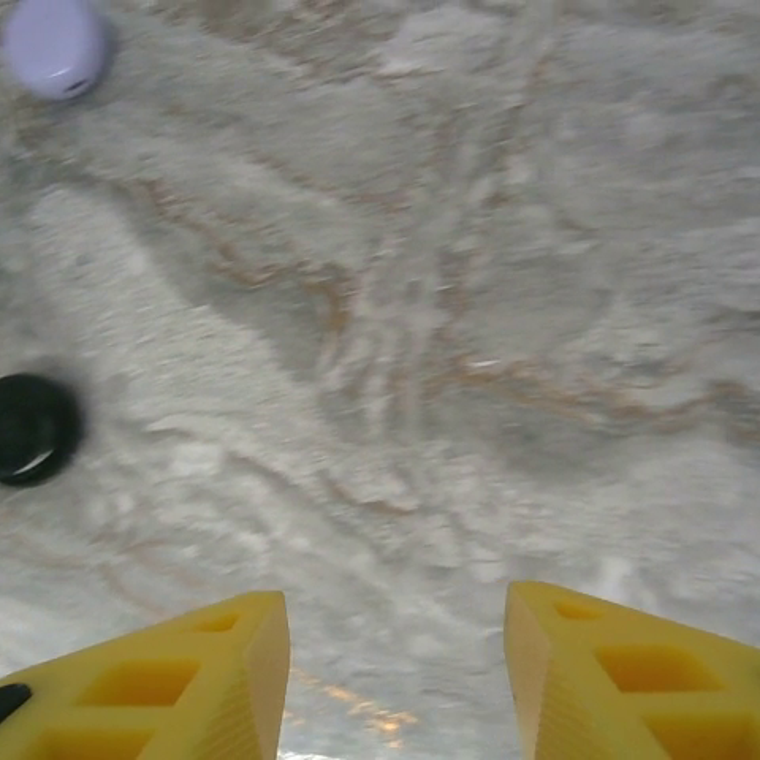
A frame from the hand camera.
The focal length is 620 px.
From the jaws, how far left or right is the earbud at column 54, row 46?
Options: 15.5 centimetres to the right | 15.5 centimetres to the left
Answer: 15.5 centimetres to the left
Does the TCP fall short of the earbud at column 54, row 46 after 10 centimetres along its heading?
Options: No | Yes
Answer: Yes
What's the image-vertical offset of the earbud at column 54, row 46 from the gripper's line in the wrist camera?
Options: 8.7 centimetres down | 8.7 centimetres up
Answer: 8.7 centimetres up
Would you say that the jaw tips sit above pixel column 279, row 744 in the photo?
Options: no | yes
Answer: yes
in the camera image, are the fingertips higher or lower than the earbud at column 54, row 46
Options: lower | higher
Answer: lower
